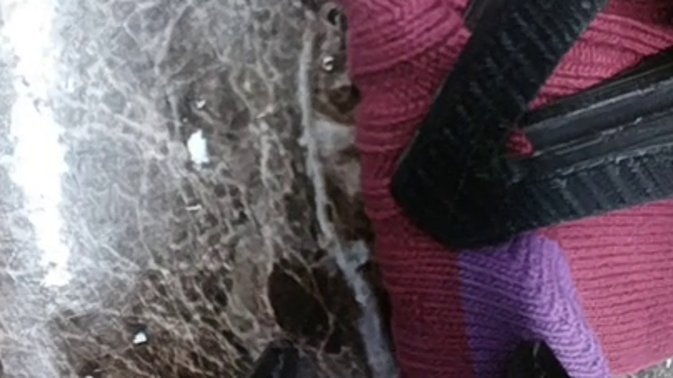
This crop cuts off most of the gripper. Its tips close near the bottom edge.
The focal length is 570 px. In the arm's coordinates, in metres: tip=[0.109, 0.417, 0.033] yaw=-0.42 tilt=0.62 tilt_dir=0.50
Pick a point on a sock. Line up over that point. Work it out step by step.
Sock: at (628, 290)
Spot straight below the gripper: (360, 323)
Gap right in the image ≈ 0.052 m
Gap up in the image ≈ 0.003 m
Image right, in the arm's axes = (cos(yaw), sin(yaw)) = (cos(-0.42), sin(-0.42)) = (0.913, -0.408)
Image up, in the arm's axes = (-sin(yaw), cos(yaw)) = (0.408, 0.913)
Move = gap right × image right + gap up × image up = 0.052 × (0.913, -0.408) + 0.003 × (0.408, 0.913) = (0.049, -0.018) m
Target = tip + move = (0.109, 0.417) + (0.049, -0.018) = (0.158, 0.399) m
Length of the move = √(0.049² + (-0.018)²) = 0.052 m
Lined up before moving (within 0.02 m)? 0.052 ≥ 0.02, so no
